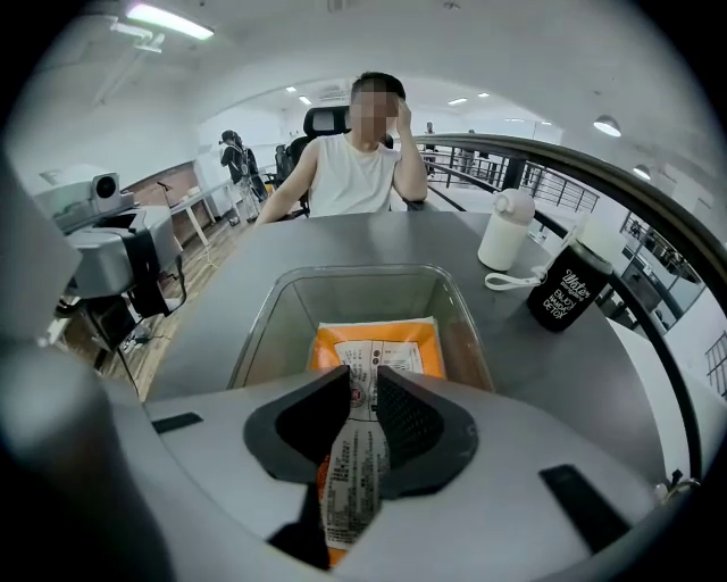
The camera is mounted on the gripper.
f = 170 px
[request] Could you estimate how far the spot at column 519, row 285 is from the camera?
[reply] 205 millimetres
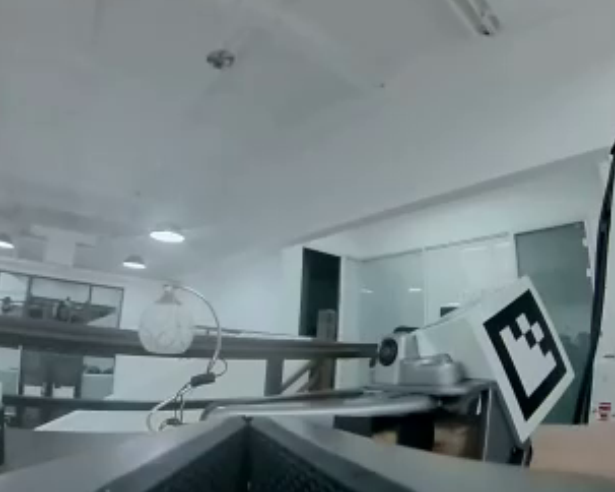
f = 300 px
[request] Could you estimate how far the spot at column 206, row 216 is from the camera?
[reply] 5236 millimetres
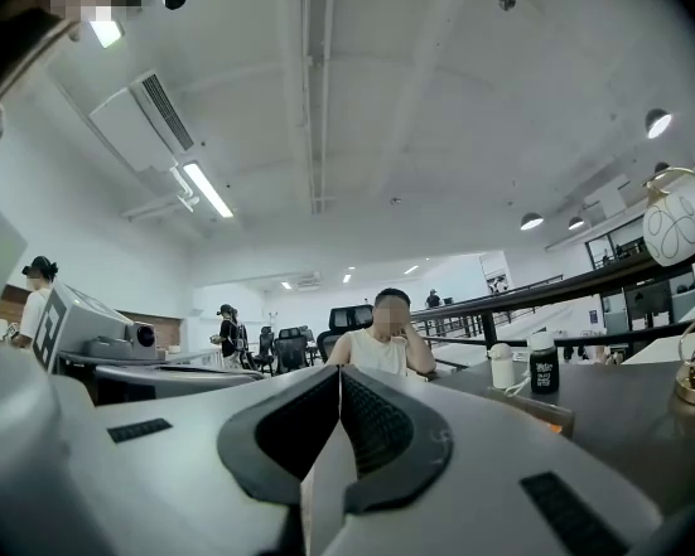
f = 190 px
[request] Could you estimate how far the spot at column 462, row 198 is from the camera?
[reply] 3995 millimetres
